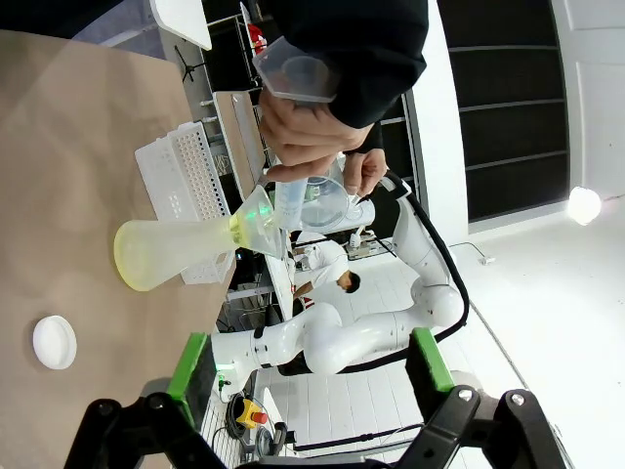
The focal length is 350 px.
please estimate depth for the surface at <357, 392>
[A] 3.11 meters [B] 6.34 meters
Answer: [A] 3.11 meters
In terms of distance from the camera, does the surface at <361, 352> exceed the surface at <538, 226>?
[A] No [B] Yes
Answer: [A] No
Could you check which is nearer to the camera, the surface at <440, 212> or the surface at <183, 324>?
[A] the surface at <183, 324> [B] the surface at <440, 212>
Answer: [A] the surface at <183, 324>
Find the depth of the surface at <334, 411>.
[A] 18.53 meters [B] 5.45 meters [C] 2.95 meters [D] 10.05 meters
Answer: [C] 2.95 meters
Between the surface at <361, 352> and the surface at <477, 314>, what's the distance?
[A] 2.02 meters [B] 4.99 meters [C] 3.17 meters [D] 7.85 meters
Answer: [C] 3.17 meters
